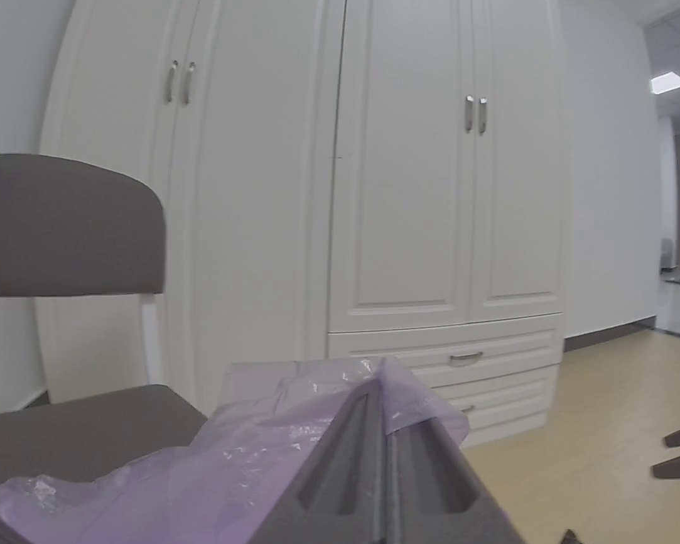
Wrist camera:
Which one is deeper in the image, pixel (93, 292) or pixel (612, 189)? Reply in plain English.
My answer is pixel (612, 189).
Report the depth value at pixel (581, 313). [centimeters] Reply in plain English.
Close to 163.1 centimeters.
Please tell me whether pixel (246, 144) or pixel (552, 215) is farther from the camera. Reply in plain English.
The farther one is pixel (552, 215).
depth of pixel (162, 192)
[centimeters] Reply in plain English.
Roughly 72.1 centimeters.
